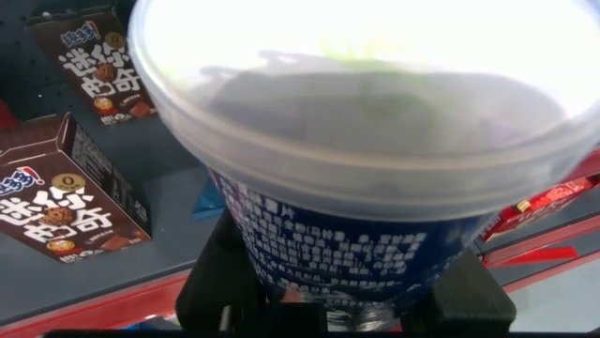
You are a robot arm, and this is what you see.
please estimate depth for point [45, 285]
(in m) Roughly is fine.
From where the picture was taken, point [45, 285] is about 0.30 metres away.
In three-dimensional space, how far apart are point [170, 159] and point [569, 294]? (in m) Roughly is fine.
In the real scene, point [170, 159] and point [569, 294] are separated by 1.45 metres, point to point.
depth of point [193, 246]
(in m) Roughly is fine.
The estimated depth of point [193, 246] from the camera is 0.33 metres.
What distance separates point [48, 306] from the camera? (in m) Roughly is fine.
In this image, the depth of point [48, 306] is roughly 0.29 metres.
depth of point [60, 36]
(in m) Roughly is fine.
The camera sees point [60, 36] at a depth of 0.34 metres.
